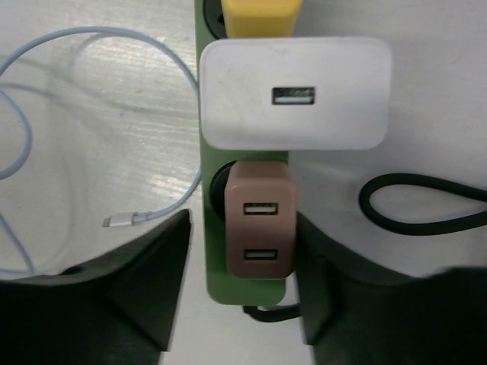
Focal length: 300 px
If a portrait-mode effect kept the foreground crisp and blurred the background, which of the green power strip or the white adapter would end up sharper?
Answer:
the white adapter
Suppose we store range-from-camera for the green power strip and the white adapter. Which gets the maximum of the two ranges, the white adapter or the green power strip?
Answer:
the green power strip
